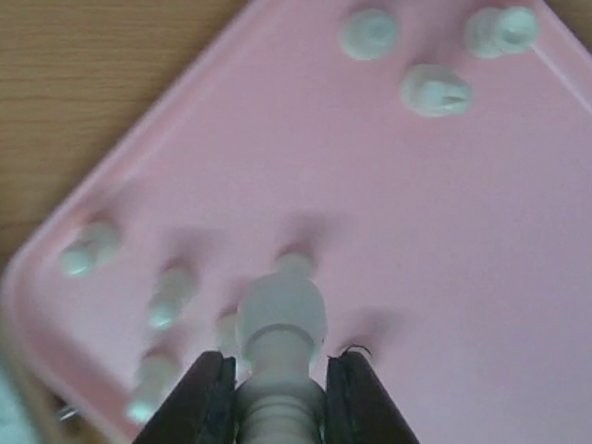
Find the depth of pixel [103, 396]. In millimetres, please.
Around 229 mm
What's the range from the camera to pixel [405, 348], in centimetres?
Around 22.9 cm
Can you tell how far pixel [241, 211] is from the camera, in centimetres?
Around 21.4 cm
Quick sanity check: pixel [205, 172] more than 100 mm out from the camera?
Yep
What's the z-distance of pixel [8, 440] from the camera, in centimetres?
Around 21.5 cm
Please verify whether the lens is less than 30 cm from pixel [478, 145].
Yep
